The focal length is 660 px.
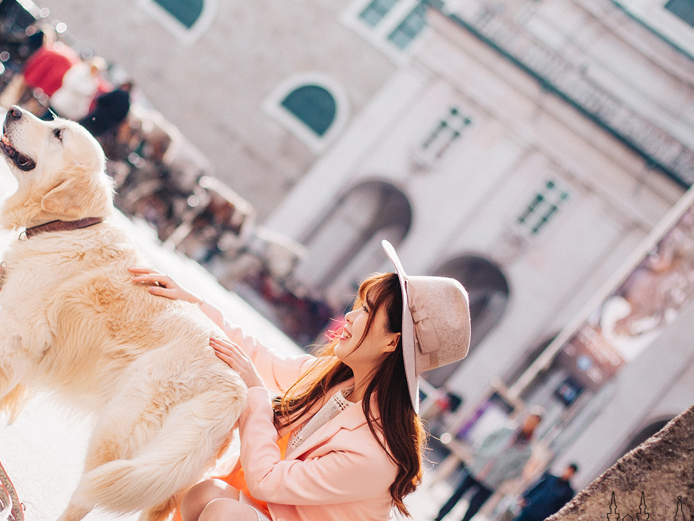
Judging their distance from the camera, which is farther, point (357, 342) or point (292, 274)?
point (292, 274)

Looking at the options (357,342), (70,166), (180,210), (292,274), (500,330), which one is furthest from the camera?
(500,330)

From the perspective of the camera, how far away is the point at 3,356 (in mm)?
2668

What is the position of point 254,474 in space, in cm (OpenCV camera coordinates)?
(-34, 77, 232)

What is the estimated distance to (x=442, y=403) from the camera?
13.3 meters

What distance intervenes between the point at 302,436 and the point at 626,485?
3.72ft

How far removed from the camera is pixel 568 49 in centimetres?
2160

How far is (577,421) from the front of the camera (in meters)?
17.4

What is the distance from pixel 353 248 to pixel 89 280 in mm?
18430

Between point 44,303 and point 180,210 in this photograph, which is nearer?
point 44,303

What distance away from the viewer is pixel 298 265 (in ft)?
65.0

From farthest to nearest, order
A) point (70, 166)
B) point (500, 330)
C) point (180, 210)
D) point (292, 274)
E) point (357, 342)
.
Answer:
point (500, 330) → point (292, 274) → point (180, 210) → point (70, 166) → point (357, 342)

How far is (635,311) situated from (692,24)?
12.9m

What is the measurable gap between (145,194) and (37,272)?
9247 millimetres

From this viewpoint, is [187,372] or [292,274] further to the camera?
[292,274]

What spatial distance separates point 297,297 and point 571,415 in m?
6.89

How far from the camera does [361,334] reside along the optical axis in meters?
2.47

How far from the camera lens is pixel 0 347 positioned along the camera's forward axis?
105 inches

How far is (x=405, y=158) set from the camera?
2020cm

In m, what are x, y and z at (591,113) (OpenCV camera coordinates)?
(6.66, -4.02, 19.33)

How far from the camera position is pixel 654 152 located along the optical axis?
19.2 meters

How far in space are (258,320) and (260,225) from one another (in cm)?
1184

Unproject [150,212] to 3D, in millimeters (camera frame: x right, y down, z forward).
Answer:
(-3774, -923, 12273)
